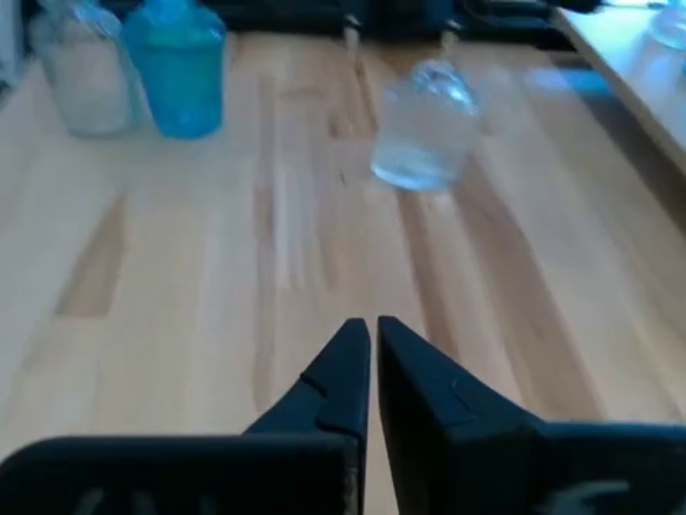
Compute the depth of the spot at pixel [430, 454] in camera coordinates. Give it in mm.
It's about 64 mm away.
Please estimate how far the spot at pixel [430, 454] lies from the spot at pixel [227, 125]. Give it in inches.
I get 14.3 in.
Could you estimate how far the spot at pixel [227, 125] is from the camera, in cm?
About 38.3 cm.
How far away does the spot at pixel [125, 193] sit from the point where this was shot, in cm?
Depth: 32.0 cm.
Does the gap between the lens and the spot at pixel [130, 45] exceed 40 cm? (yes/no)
no
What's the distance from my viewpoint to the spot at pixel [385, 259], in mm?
Estimated at 305 mm.
